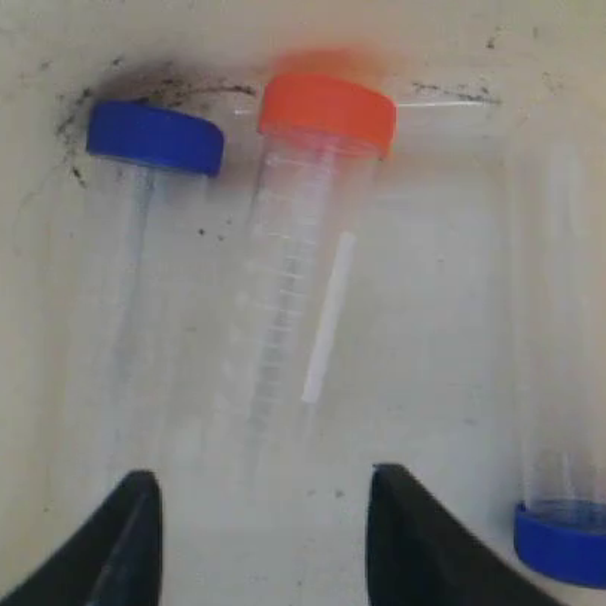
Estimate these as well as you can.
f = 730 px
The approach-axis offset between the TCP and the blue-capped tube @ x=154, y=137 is 0.088 m.
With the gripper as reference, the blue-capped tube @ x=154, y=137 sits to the left.
